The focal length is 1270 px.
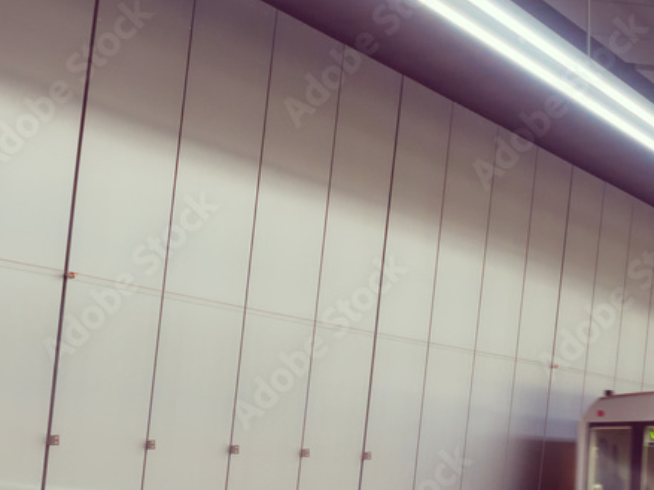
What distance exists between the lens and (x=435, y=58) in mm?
12999

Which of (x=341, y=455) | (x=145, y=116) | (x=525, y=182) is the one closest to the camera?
(x=145, y=116)

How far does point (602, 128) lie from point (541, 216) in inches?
68.7

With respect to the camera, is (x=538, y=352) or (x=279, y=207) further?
(x=538, y=352)

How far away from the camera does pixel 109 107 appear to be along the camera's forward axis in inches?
398

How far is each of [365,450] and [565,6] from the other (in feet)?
16.4

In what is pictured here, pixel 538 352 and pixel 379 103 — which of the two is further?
pixel 538 352

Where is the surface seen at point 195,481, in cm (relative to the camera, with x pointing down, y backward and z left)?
(201, -1082, 111)

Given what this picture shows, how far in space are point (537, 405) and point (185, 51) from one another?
25.7ft

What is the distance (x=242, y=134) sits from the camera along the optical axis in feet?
37.5

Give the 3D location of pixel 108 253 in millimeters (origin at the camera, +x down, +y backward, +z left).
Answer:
(78, -10074, 1682)

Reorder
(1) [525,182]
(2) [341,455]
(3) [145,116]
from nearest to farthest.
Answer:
(3) [145,116] → (2) [341,455] → (1) [525,182]

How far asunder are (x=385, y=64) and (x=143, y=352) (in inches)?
181

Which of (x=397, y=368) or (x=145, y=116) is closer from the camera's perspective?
(x=145, y=116)

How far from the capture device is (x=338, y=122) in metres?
12.7

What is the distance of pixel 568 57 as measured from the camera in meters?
8.63

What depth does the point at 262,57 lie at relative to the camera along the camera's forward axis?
11708 mm

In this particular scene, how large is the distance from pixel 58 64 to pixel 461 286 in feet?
21.2

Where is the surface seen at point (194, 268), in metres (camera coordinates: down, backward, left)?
(0.21, -10.91, 1.11)

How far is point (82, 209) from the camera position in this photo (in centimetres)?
986

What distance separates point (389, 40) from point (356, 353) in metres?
3.16

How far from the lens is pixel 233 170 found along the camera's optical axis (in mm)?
11327

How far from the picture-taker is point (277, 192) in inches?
467
